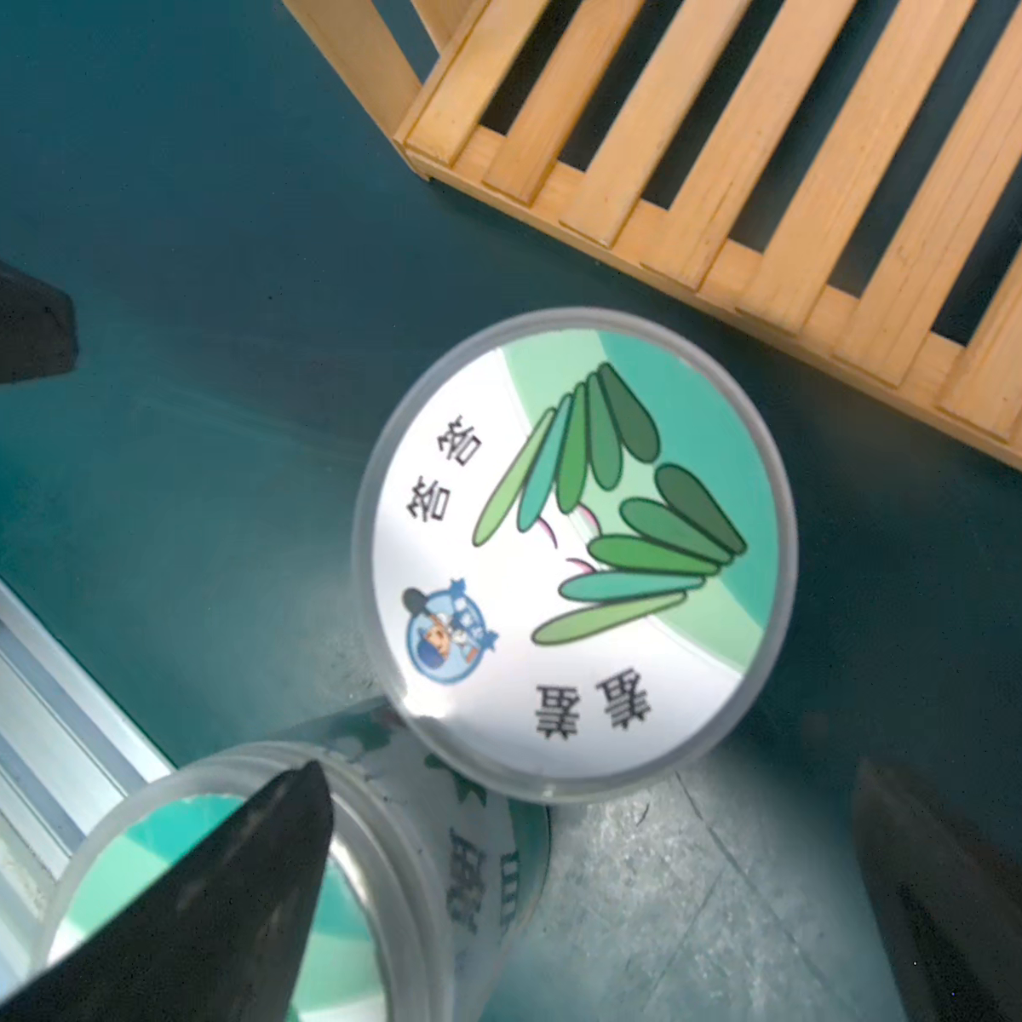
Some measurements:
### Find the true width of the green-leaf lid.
Close to 0.083 m.

